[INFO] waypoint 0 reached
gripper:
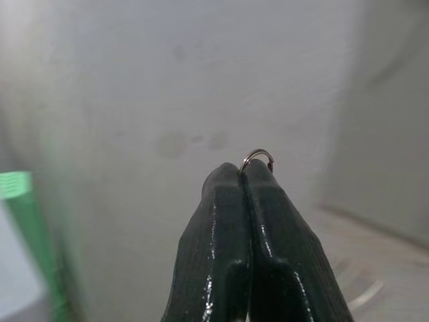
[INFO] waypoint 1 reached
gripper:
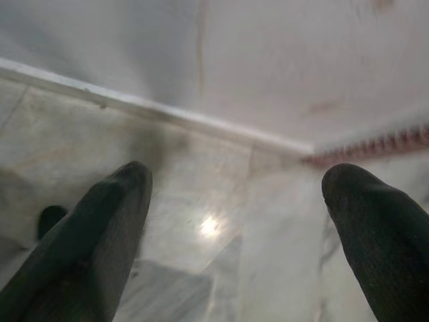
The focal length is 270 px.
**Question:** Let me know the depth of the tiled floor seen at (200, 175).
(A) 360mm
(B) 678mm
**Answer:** B

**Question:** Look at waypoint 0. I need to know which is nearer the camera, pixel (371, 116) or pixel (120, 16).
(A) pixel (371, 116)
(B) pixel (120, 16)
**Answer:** A

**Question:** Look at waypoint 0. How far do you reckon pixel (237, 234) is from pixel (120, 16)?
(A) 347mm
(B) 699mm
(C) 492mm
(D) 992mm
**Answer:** C

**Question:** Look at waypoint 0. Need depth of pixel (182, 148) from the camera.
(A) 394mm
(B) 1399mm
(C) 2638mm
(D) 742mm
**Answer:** A

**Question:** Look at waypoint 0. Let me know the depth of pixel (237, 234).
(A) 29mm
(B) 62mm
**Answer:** B

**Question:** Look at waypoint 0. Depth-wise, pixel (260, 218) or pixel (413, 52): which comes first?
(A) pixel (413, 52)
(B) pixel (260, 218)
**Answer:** B

